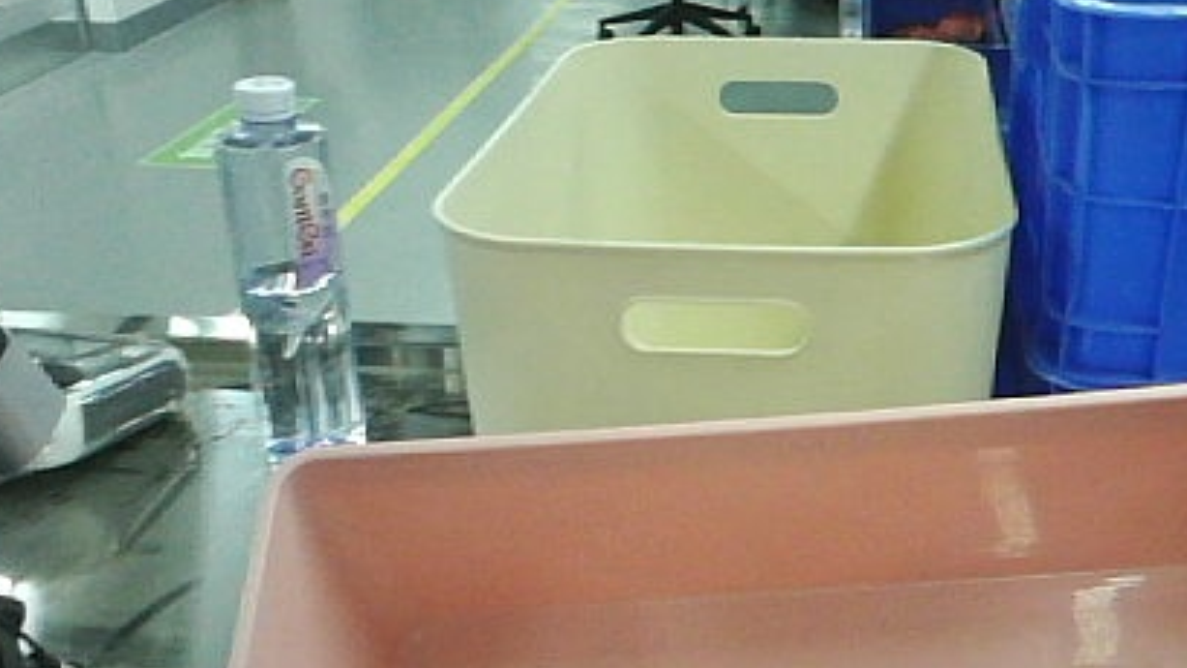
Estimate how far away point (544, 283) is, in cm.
60.4
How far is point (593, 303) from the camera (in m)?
0.607
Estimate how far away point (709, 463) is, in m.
0.411
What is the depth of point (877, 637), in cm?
46.9
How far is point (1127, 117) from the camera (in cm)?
58.3
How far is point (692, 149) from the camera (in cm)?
93.8
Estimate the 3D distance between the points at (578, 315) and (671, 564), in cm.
18.6
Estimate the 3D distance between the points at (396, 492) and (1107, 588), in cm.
23.0
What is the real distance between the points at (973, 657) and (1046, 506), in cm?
5.8
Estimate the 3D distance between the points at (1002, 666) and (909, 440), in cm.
9.8
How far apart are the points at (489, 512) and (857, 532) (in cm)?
11.4
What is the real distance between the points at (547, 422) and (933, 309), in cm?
18.1
